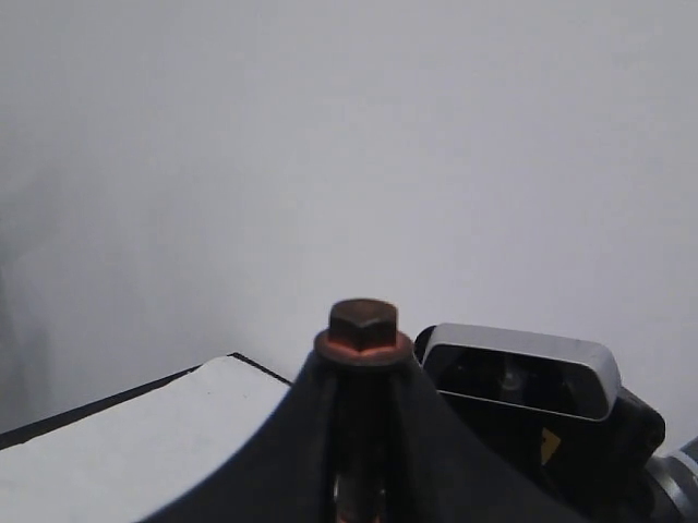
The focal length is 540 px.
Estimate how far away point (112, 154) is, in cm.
101.8
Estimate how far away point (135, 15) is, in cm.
94.3
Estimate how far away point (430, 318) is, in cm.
75.9
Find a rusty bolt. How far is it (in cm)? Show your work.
Pixel: (362, 321)
Edge pixels: (329, 325), (396, 325)
Size in pixels = 396 − 329 = 67 px
Physical size ≈ 1.4 cm
Depth = focal length × physical size ÷ size in pixels = 540 × 1.4 ÷ 67 = 11.3 cm
